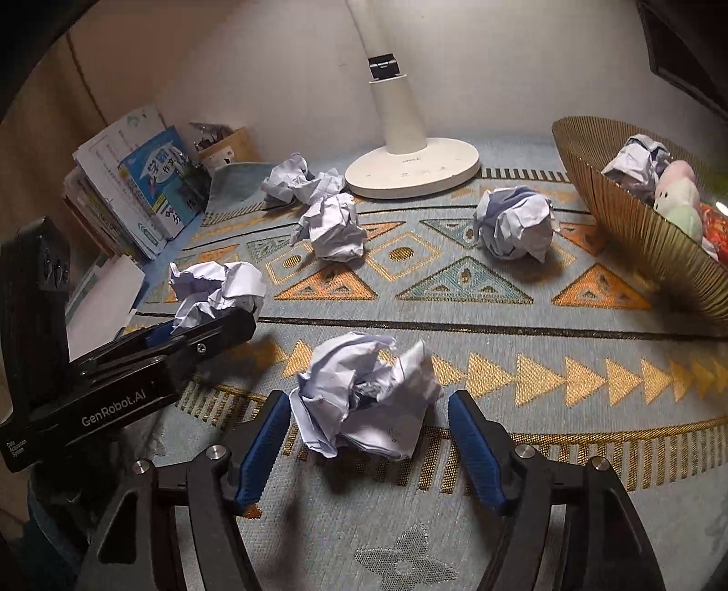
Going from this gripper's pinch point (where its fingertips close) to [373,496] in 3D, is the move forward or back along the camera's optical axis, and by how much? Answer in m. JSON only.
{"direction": "back", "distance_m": 0.019}

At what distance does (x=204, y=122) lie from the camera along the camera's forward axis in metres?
0.369

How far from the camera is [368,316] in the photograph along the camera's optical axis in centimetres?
17.7

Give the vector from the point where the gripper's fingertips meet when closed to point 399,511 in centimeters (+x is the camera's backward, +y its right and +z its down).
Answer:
(2.6, 1.4, 4.8)

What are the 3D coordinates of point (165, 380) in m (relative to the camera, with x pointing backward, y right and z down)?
(-0.090, -0.081, 0.024)

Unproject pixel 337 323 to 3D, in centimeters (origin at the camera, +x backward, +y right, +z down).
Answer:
(-18.2, -1.8, 0.1)

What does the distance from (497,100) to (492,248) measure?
279 millimetres

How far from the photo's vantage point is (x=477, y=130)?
0.990 ft

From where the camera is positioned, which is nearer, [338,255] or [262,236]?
[338,255]

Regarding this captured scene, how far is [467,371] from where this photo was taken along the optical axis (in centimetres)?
13.6

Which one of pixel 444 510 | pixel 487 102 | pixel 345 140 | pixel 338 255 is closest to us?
pixel 444 510

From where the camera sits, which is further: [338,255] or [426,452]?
[338,255]

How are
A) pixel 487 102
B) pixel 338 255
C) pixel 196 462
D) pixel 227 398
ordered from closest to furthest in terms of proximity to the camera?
1. pixel 196 462
2. pixel 227 398
3. pixel 338 255
4. pixel 487 102

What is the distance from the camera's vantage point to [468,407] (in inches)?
3.75

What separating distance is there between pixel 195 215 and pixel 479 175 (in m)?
0.550

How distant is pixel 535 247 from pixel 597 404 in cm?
9.7

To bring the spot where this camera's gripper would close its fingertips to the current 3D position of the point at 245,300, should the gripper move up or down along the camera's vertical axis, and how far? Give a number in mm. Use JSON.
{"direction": "up", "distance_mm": 48}

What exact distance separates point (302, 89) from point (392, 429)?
18.03 inches

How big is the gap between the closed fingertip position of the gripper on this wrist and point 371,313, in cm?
6.5

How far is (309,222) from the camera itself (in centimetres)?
19.5

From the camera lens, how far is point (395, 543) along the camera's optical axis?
94 millimetres

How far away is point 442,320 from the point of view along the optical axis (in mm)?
160

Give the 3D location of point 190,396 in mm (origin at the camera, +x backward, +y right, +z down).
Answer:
(-181, -136, 58)

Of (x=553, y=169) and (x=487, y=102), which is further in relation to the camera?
(x=487, y=102)

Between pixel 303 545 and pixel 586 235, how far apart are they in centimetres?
27.8

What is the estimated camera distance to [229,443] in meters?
0.075

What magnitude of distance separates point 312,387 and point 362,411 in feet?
0.067
